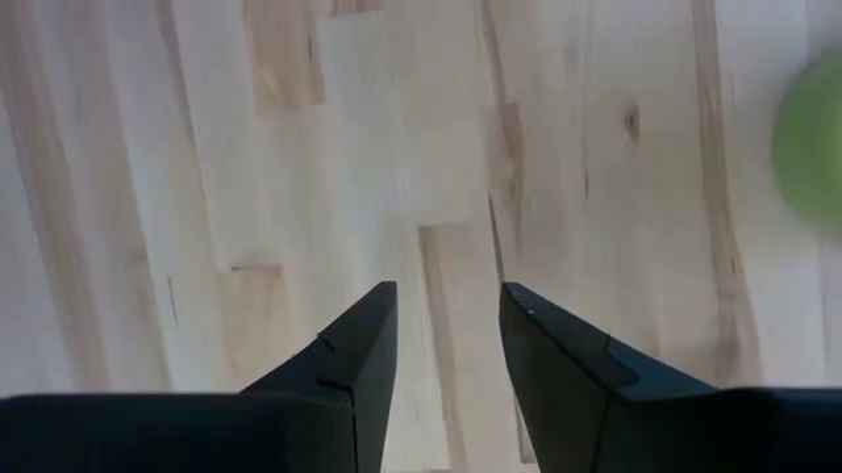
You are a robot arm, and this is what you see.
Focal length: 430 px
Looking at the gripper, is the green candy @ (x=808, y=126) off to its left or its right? right
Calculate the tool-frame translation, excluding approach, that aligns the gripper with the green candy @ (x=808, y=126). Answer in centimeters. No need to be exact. right 17 / up 3
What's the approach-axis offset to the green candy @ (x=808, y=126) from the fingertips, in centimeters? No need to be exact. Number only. 11
